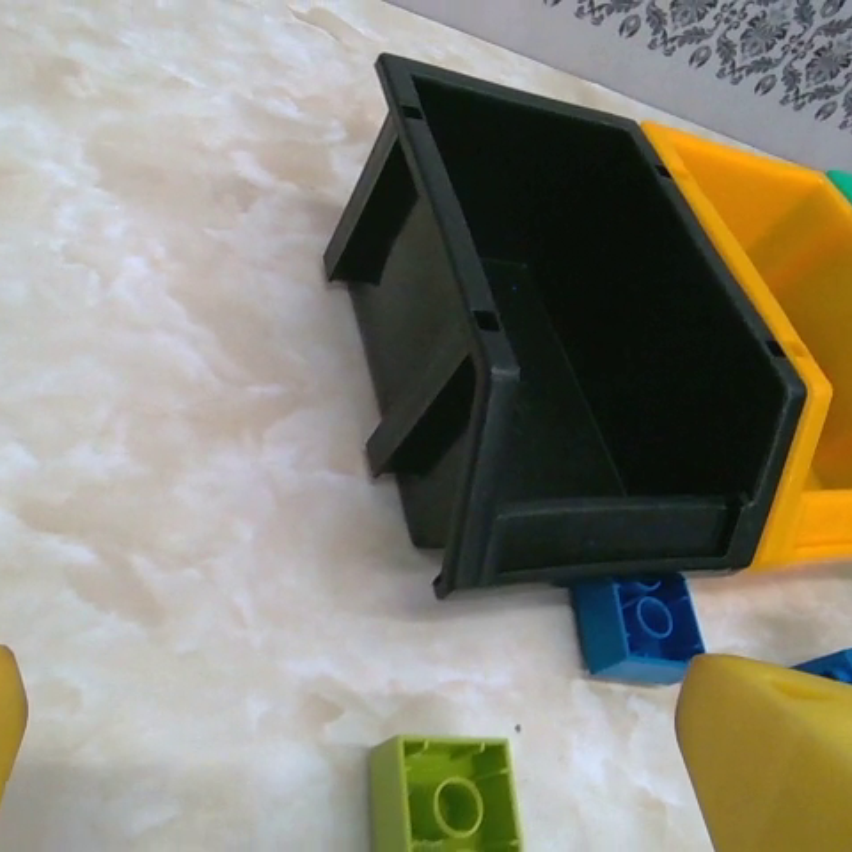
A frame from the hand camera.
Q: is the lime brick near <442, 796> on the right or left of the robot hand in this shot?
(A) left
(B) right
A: B
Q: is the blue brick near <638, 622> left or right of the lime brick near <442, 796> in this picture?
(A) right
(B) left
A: A
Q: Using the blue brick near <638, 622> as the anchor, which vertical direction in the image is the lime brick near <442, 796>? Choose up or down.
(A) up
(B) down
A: B
